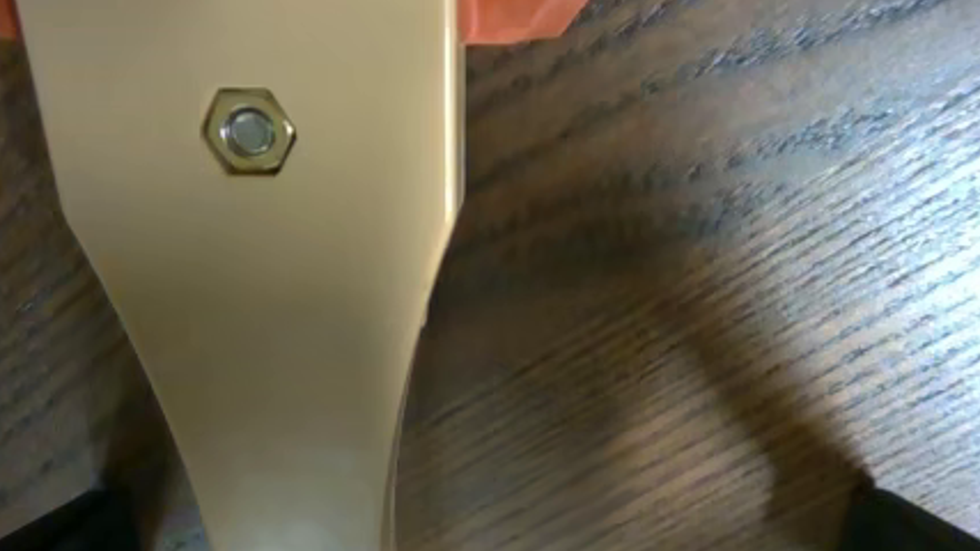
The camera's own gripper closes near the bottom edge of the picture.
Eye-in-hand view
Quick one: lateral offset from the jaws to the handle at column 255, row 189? 2.0 cm left
